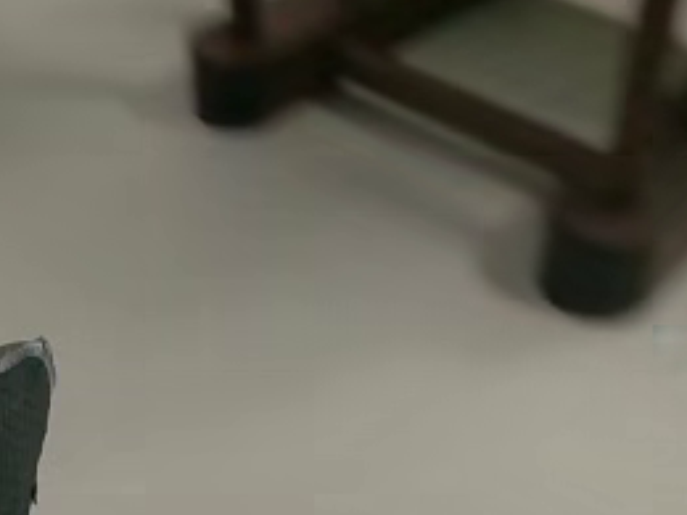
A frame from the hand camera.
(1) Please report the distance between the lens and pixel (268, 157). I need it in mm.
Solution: about 242 mm
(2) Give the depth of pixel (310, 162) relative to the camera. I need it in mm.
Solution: about 242 mm
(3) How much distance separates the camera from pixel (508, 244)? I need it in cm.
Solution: about 21.8 cm
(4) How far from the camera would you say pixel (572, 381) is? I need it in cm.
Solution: about 18.7 cm
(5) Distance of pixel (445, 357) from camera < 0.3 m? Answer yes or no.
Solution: yes
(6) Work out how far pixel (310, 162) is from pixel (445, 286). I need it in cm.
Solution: about 5.2 cm
